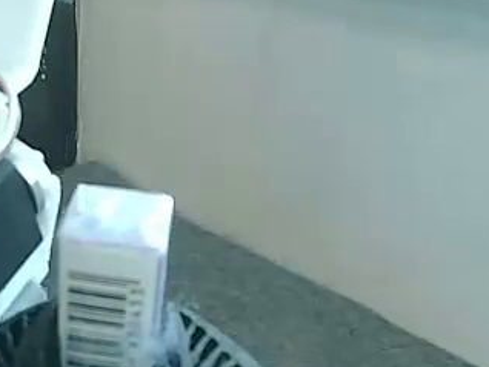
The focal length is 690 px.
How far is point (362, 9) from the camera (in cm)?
47.6
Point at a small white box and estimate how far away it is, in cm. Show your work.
Pixel: (106, 300)
Edges: (61, 345), (152, 353)
Span in the image = √((152 - 61)² + (353 - 345)²) = 91 px
Actual span ≈ 1.5 cm
Distance = focal length · actual span / span in the image = 690 · 1.5 / 91 = 11.4 cm
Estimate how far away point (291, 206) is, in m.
0.563
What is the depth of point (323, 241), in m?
0.547
